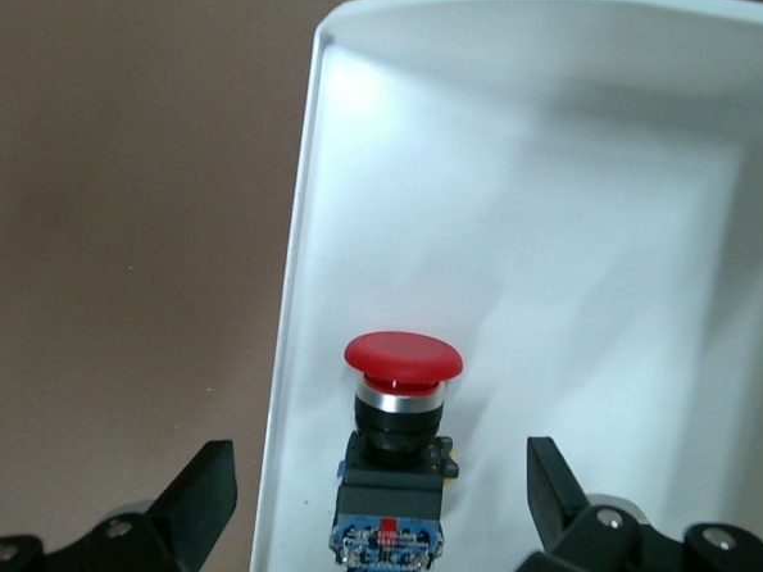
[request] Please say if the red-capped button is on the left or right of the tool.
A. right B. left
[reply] A
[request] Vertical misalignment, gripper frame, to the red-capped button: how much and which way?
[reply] Up 1.9 cm.
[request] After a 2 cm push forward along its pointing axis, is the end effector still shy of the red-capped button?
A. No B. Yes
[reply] B
